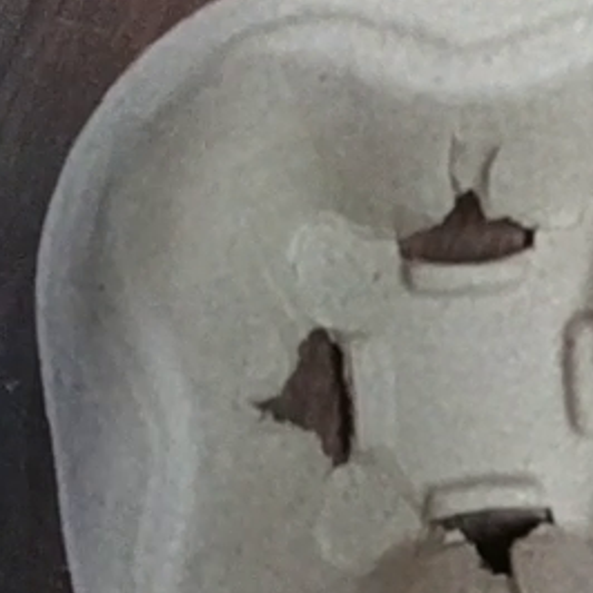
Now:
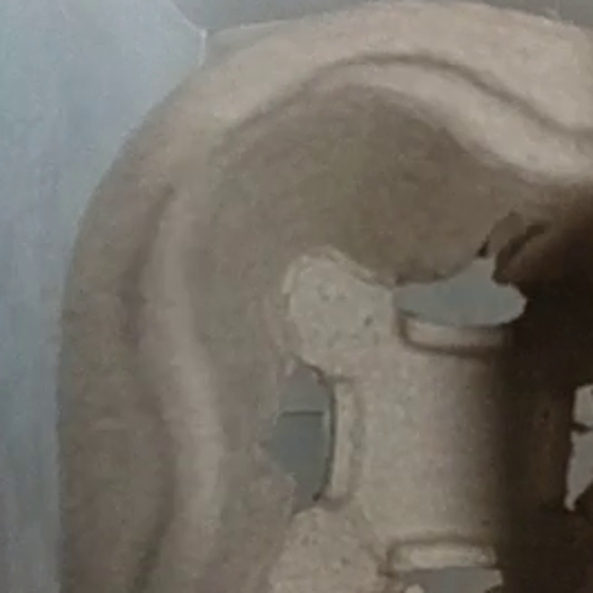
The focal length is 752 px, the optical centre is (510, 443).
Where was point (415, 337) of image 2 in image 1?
moved
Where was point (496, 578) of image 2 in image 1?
moved
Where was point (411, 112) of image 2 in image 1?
moved
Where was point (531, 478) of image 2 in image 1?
moved
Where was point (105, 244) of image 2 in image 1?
moved
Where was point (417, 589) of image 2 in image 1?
moved
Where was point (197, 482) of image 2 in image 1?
moved
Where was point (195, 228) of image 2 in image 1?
moved
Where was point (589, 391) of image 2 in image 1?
moved
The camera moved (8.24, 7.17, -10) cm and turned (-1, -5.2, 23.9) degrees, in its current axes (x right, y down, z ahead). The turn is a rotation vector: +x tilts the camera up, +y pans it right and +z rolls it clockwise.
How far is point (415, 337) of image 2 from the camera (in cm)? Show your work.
Match in image 1: it moved, so can't triangulate
Depth by eye: about 11.3 cm
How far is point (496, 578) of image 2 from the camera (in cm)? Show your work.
Match in image 1: it moved, so can't triangulate
Depth by eye: about 11.9 cm
